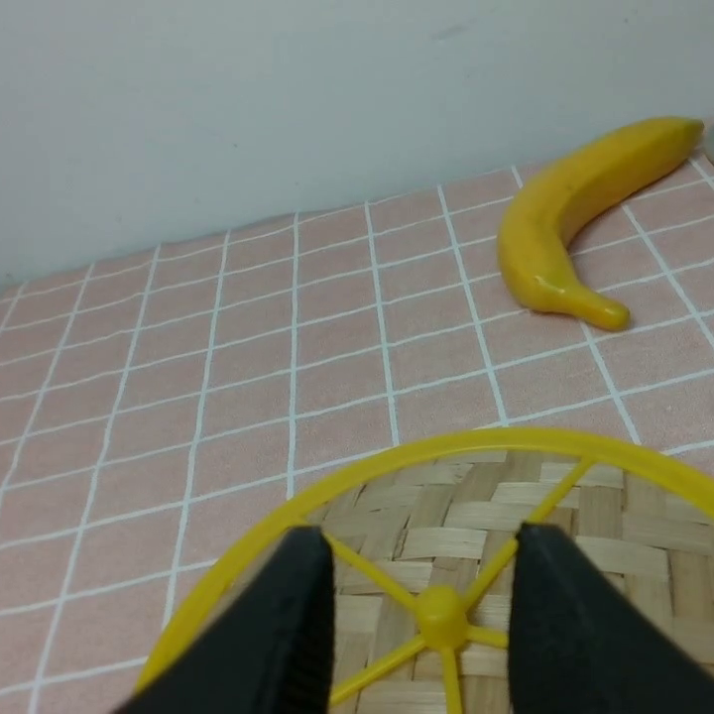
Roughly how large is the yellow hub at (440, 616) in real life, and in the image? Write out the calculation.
Actual span ~ 1.8 cm
Opposite edges: (436, 585), (446, 649)
Span in the image = sqrt((446 - 436)**2 + (649 - 585)**2) = 65 px
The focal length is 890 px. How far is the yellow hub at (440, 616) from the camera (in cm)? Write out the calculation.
Depth = focal length * actual span / span in the image = 890 * 1.8 / 65 = 24.6 cm
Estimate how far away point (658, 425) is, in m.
0.34
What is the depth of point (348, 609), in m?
0.27
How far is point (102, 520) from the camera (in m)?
0.36
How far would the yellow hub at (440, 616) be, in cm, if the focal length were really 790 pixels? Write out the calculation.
Depth = focal length * actual span / span in the image = 790 * 1.8 / 65 = 21.9 cm
